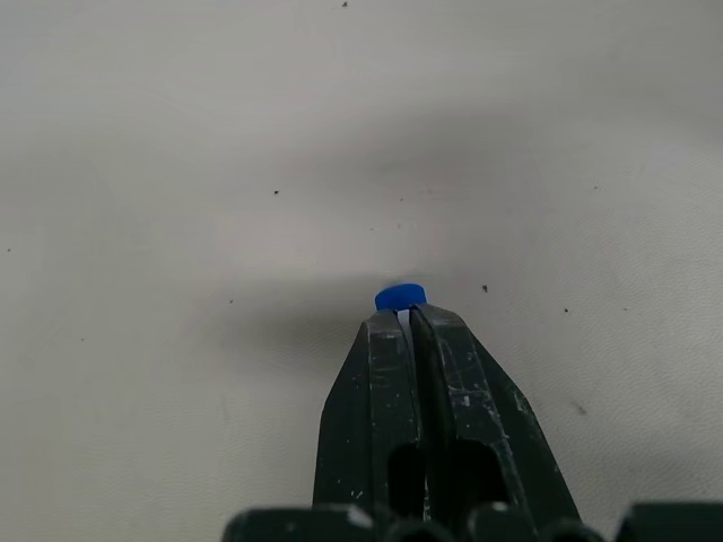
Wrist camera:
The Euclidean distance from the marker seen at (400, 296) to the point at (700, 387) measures 7 cm.
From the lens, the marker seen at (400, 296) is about 10 cm away.
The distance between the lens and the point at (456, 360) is 7 cm.
